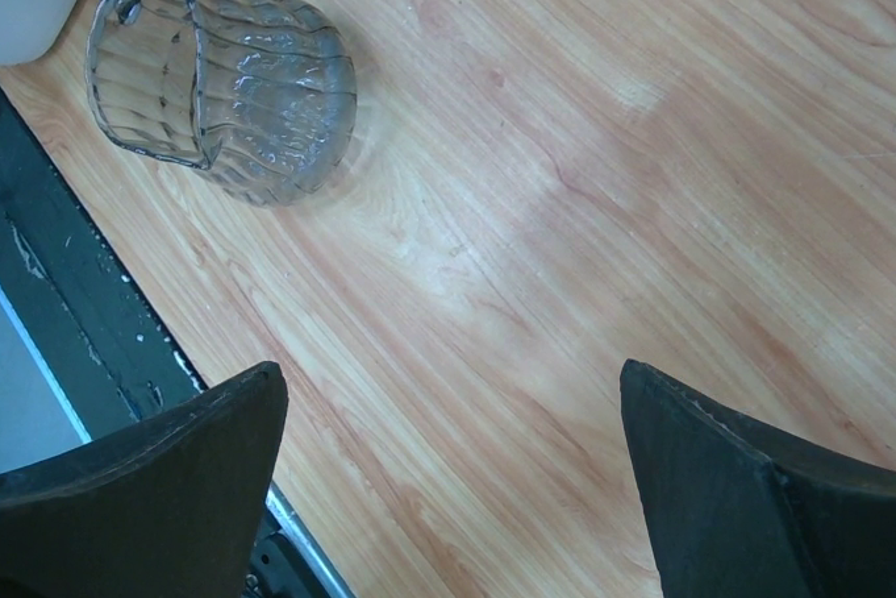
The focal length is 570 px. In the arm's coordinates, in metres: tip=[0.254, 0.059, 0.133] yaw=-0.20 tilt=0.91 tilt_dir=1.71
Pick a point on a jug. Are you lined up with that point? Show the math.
Jug: at (220, 75)
Where the gripper would land if lowered straight down: (551, 341)
Offset right in the picture ≈ -0.122 m
Offset up in the picture ≈ 0.116 m
Picture right, in the arm's axes = (cos(yaw), sin(yaw)) = (cos(-0.20), sin(-0.20)) = (0.980, -0.199)
Picture up, in the arm's axes = (-sin(yaw), cos(yaw)) = (0.199, 0.980)
Move = offset right × picture right + offset up × picture up = -0.122 × (0.980, -0.199) + 0.116 × (0.199, 0.980) = (-0.096, 0.138) m
Target = tip + move = (0.254, 0.059) + (-0.096, 0.138) = (0.158, 0.197) m
Length of the move = √((-0.096)² + 0.138²) = 0.168 m
Lined up (within 0.02 m)? 0.168 ≥ 0.02, so no
